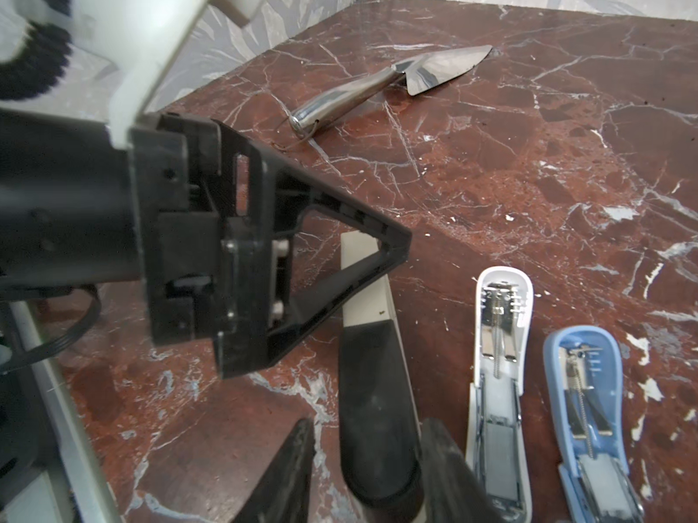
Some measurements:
Q1. Roughly how much farther back than the surface at (277,262) is the surface at (435,30)?
(a) 137.6 centimetres (b) 71.4 centimetres (c) 37.1 centimetres (d) 265.2 centimetres
A1. c

Q2. closer one? the surface at (134,365) / the surface at (274,203)
(a) the surface at (134,365) (b) the surface at (274,203)
A2. b

Q3. Between the surface at (195,407) and the surface at (277,262), what's the distance?
(a) 7.1 centimetres (b) 14.5 centimetres
A3. b

Q4. Out of the surface at (258,202) and the surface at (195,407), which one is the farther away?
(a) the surface at (258,202) (b) the surface at (195,407)
A4. b

Q5. How far from the camera would you say the surface at (542,382) is?
(a) 30.1 centimetres (b) 4.2 centimetres (c) 8.1 centimetres (d) 15.7 centimetres
A5. d

Q6. Length of the straight line joining the surface at (258,202) and the surface at (274,203)?
A6. 0.4 centimetres.

